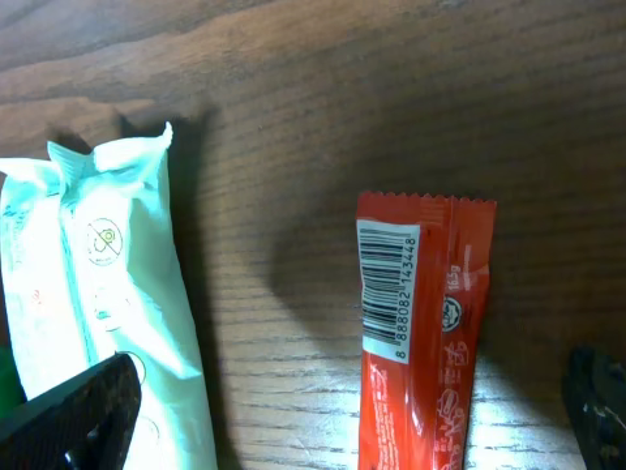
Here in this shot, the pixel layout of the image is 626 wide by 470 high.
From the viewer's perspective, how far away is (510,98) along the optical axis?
97 millimetres

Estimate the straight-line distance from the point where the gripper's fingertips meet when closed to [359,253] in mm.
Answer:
32

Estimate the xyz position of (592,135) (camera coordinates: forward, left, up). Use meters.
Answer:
(0.089, -0.062, 0.022)

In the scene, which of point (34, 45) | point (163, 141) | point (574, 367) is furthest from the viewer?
point (34, 45)

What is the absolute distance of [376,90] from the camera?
0.367 ft

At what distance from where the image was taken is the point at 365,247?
4.11 inches

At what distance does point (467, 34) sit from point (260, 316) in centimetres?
9.7

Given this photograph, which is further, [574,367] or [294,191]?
[294,191]

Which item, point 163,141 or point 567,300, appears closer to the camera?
point 567,300

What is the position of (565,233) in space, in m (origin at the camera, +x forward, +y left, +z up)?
(0.092, -0.058, 0.000)

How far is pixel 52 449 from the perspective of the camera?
7.3cm

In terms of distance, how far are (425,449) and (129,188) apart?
10.1cm

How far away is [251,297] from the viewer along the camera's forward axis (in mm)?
134

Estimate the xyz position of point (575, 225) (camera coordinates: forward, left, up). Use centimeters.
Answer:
(9.1, -6.0, 0.2)

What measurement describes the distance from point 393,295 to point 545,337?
3.7 centimetres

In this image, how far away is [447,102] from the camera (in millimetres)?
103

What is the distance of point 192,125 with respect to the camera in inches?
5.57

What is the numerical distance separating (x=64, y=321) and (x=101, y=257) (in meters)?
0.030

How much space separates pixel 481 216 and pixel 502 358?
3.5 centimetres

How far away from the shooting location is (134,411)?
98mm

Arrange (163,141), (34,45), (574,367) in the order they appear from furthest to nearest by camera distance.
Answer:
1. (34,45)
2. (163,141)
3. (574,367)

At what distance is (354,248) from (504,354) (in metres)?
0.046

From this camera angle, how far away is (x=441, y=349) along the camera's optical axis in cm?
9.4

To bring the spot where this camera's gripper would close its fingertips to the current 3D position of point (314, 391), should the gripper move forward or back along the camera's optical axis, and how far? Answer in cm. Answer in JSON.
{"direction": "forward", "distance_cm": 3.0}

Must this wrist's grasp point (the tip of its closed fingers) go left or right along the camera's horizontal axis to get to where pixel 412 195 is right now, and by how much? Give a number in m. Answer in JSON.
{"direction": "right", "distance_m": 0.017}

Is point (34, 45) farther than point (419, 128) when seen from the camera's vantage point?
Yes

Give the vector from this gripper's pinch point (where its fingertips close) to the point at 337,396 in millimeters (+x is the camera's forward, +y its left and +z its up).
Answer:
(27, 0, -12)
